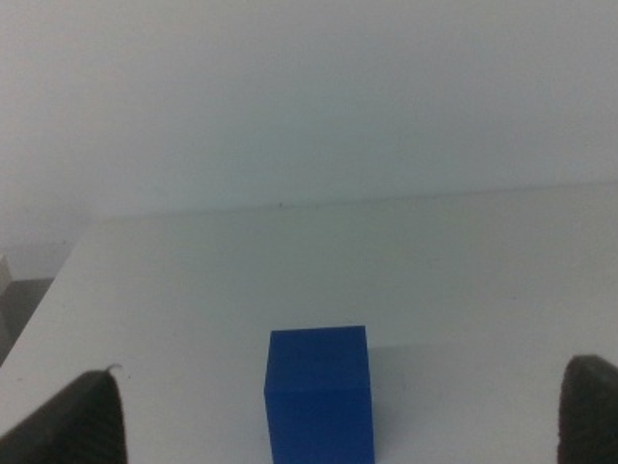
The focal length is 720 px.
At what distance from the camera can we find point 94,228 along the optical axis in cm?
63.3

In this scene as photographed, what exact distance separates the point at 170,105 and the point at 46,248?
0.183 metres

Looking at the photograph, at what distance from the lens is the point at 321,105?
1.951ft

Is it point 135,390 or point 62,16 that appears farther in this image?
point 62,16

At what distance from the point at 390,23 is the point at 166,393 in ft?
1.081

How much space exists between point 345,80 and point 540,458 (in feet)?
1.117

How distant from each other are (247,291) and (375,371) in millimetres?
132

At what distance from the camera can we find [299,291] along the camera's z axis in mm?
513

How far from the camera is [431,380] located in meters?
0.413

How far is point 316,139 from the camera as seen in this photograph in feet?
1.996

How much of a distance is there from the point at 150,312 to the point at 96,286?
0.207 ft

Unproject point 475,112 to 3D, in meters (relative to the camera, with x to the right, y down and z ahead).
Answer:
(0.139, -0.100, 0.598)

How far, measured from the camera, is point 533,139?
0.609 m

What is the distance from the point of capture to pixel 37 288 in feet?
2.043

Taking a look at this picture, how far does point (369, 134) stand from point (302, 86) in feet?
0.227

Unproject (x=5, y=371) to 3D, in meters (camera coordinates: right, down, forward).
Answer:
(-0.190, 0.087, 0.456)

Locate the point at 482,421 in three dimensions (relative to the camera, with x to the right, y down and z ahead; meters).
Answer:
(0.091, 0.100, 0.379)

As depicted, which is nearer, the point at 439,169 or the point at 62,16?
the point at 62,16

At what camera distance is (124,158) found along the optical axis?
617 mm

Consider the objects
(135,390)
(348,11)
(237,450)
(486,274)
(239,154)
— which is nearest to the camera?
(237,450)

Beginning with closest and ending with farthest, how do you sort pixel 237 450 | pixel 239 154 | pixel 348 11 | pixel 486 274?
pixel 237 450 → pixel 486 274 → pixel 348 11 → pixel 239 154

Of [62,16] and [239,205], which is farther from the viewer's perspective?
[239,205]

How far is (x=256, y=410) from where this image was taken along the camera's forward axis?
0.402 metres
